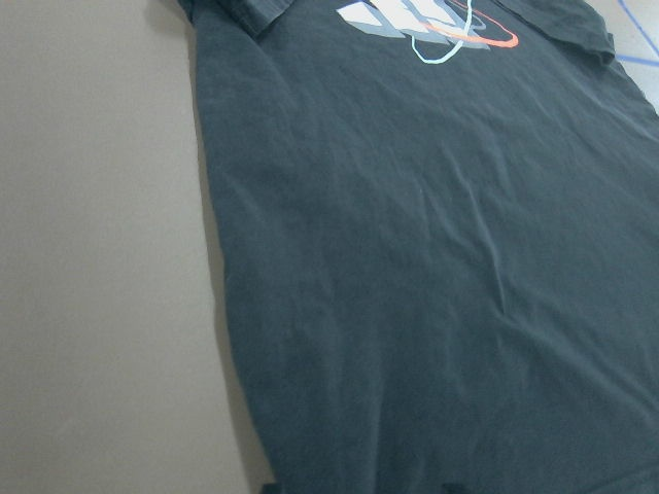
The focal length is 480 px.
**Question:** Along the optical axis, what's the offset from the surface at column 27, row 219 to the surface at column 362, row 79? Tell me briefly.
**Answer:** Approximately 14.8cm.

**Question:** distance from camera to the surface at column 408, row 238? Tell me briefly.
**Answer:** Around 32.4cm.

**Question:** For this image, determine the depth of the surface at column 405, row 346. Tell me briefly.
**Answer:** Looks like 28.2cm.

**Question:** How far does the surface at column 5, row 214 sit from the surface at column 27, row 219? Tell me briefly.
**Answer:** About 1.0cm apart.

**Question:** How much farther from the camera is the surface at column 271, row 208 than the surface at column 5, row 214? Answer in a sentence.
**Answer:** The gap is 5.4cm.

